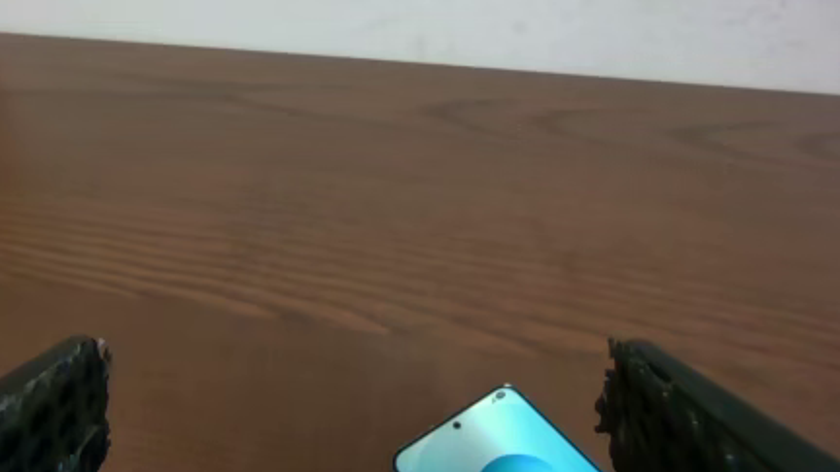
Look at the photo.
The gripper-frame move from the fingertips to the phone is 5.7 centimeters right, 14.9 centimeters down and 10.3 centimeters forward.
